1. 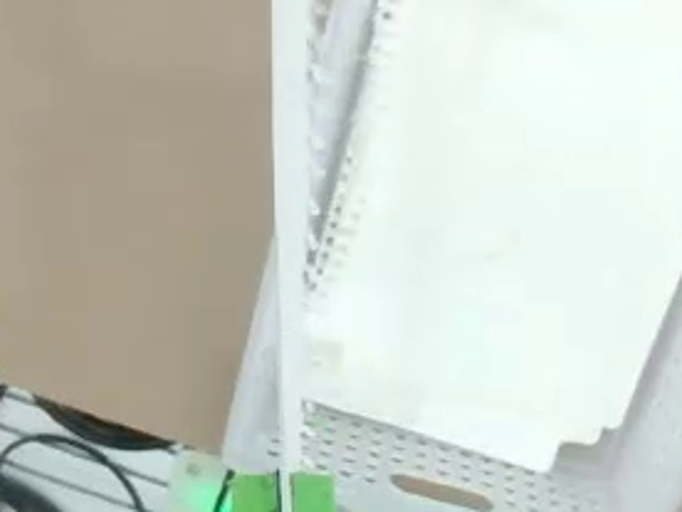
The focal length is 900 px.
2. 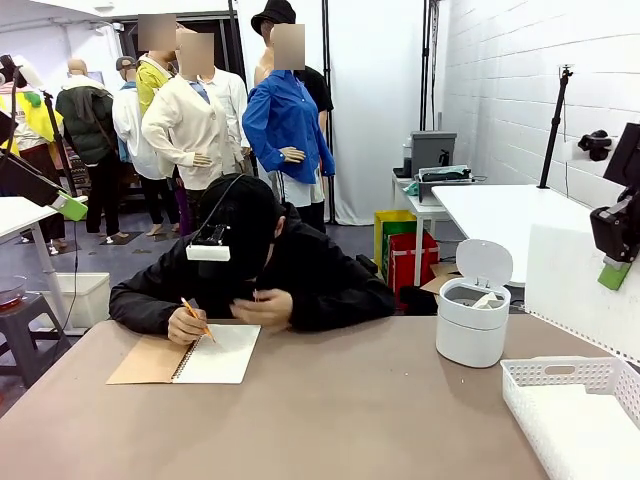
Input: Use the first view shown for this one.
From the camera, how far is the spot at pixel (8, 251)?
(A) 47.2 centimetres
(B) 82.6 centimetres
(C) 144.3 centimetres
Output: A
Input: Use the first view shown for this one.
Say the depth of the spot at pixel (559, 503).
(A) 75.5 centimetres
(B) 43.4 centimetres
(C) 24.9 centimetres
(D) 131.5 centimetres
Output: B
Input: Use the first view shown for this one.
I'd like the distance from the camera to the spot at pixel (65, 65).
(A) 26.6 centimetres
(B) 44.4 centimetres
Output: B
